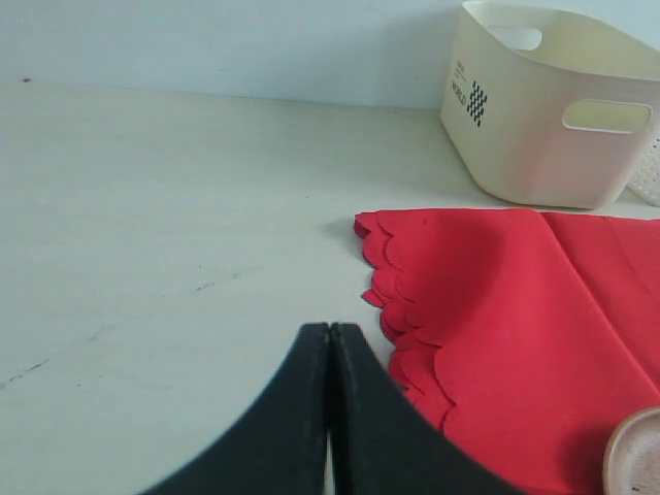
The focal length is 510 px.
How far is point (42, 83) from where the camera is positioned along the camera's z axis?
0.622 metres

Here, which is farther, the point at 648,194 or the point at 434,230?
the point at 648,194

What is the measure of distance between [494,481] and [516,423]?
0.874 ft

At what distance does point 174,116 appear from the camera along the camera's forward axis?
0.591 metres

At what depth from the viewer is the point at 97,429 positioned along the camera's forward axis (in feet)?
0.903

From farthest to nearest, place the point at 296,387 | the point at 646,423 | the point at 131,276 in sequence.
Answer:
the point at 131,276 → the point at 646,423 → the point at 296,387

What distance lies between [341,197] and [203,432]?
265 millimetres

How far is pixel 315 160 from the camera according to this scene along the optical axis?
0.542 meters

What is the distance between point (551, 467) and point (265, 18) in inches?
20.86

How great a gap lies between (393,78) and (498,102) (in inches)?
7.22

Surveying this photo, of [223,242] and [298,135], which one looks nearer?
[223,242]

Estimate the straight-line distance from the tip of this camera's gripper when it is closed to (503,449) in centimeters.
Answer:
21.3

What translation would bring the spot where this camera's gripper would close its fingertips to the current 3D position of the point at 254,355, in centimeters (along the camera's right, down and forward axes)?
(-4.9, 5.2, 20.6)

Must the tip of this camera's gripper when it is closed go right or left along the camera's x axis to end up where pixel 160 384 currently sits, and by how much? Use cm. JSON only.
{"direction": "left", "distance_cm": 10.1}

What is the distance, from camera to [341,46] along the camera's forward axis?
0.626 meters

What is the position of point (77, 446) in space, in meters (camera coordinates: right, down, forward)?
(-0.130, 0.115, 0.267)

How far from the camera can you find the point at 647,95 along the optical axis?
0.411 meters

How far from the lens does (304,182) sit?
505 mm

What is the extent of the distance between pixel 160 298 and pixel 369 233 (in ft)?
0.589

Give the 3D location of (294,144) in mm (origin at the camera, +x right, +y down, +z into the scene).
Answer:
(-38, -89, 567)

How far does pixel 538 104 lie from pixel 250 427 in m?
0.452

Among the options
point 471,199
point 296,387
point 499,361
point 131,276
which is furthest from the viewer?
point 471,199

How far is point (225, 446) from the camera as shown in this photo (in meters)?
0.069

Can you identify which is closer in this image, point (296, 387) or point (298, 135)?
point (296, 387)

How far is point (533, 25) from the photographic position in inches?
24.09

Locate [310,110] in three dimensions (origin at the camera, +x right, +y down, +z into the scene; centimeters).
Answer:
(-2.2, -14.5, 64.8)

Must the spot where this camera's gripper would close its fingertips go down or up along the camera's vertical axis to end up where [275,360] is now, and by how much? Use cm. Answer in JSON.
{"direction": "down", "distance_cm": 5.5}
